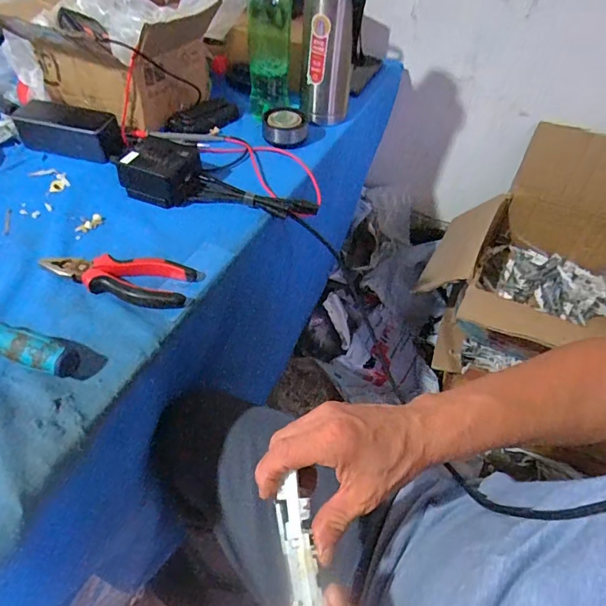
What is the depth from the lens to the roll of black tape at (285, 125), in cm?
66.9
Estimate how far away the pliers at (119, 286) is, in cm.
46.1
